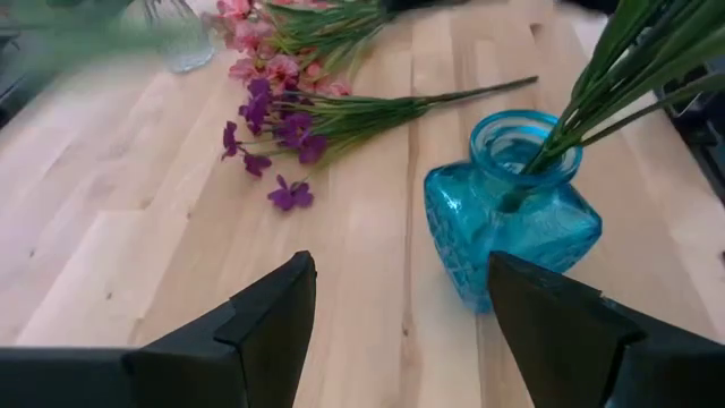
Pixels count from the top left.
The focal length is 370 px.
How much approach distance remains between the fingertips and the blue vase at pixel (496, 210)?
2.4 inches
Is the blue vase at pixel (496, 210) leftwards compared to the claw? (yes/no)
no
